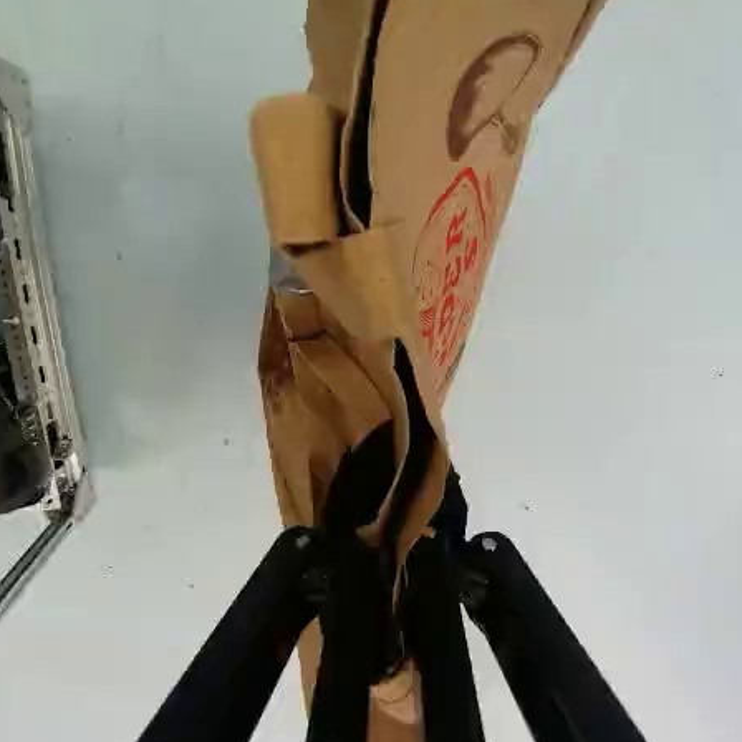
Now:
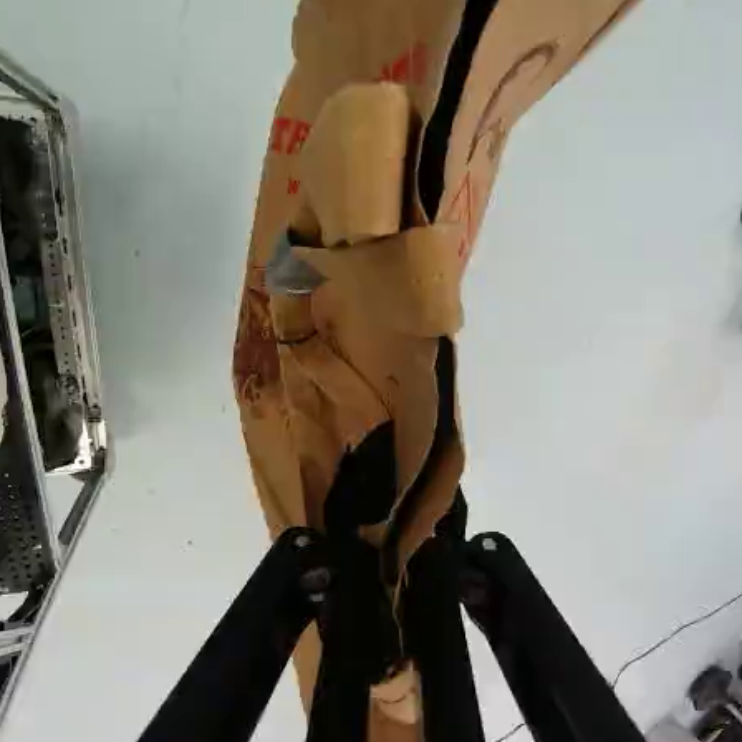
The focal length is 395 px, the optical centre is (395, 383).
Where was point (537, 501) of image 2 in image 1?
[625, 572]
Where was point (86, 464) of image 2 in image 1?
[55, 504]
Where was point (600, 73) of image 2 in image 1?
out of view
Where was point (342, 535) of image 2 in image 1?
on the gripper
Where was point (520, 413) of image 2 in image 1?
[609, 462]
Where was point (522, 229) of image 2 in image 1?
[625, 218]
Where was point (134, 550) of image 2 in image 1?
[131, 589]
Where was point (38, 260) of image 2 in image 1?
out of view
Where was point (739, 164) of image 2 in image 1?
out of view
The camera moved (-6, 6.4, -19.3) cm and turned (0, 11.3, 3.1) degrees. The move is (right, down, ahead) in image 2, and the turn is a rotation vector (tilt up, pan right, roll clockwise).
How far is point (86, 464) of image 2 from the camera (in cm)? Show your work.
In image 1: (55, 504)
Lens distortion: small
With the camera's turn undone = (55, 504) rotated by (0, -11.3, -3.1) degrees = (-101, 557)
Disparity in x = -101 - 86 = -187 px
Pixels from centre = -101 - 395 = -496 px
Depth = (focal length * move right - pixels from centre * move ahead) / disparity = (395 * (-6) - (-496) * (-19.3)) / (-187) = (-2370 - 9572.8) / (-187) = -11942.8 / (-187) = 63.9 cm
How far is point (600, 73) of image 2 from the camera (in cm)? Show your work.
In image 1: out of view, so can't triangulate
Depth by eye ~ 85.0 cm
